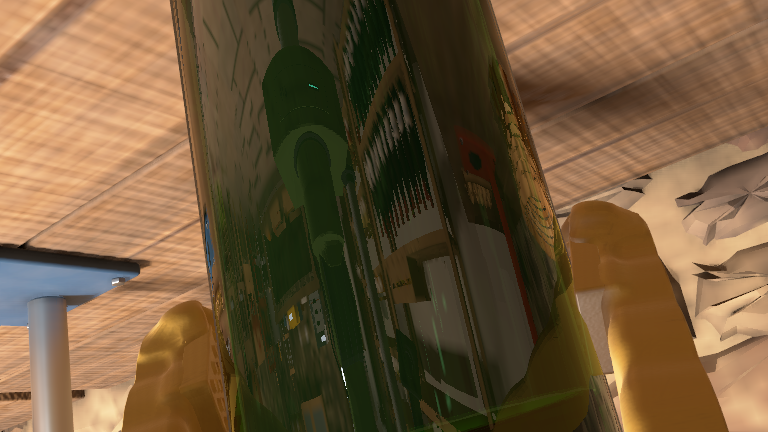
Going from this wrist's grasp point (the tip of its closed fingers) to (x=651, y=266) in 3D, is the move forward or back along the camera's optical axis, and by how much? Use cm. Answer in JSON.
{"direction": "back", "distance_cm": 3.7}

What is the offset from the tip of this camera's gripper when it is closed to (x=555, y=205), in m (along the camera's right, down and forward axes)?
(0.161, -0.030, 0.526)

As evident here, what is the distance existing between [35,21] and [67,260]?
28.9 cm

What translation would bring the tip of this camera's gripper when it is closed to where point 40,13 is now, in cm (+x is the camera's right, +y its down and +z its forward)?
(-14.6, -10.4, 13.2)

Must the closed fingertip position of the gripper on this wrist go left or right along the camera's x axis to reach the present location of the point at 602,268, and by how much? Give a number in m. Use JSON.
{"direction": "right", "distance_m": 0.038}

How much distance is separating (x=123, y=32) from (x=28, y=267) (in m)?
0.283

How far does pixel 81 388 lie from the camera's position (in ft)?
3.482

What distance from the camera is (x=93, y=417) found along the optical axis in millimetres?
1120

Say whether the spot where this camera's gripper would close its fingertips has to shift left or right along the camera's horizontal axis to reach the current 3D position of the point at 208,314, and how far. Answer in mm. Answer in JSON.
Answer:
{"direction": "left", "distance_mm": 43}

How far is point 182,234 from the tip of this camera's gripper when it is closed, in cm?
43.1

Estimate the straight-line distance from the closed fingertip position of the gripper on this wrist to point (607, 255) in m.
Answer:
0.051

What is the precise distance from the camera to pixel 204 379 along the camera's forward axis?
137 mm

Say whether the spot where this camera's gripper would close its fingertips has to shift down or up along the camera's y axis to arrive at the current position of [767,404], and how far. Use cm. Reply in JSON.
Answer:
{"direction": "down", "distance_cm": 12.9}

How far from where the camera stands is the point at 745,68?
49.6 centimetres

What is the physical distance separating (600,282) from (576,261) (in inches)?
0.48

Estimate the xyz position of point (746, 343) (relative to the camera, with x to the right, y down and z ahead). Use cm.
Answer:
(30.1, 10.6, 60.8)

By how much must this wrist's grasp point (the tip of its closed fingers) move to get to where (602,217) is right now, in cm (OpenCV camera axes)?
(4.4, -2.0, -1.7)

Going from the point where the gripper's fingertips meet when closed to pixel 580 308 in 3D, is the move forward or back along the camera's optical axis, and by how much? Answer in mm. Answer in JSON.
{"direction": "back", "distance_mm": 40}

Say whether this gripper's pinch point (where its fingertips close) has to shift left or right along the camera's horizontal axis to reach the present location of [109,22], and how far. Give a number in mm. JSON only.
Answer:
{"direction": "left", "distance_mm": 122}

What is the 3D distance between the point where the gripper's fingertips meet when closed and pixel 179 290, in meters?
0.575
